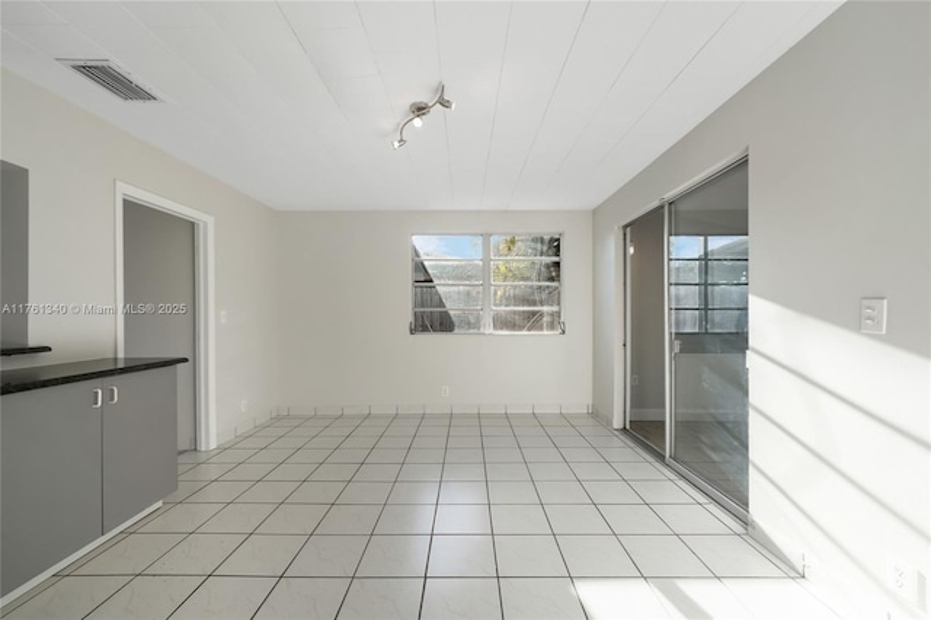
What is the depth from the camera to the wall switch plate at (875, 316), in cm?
162.4
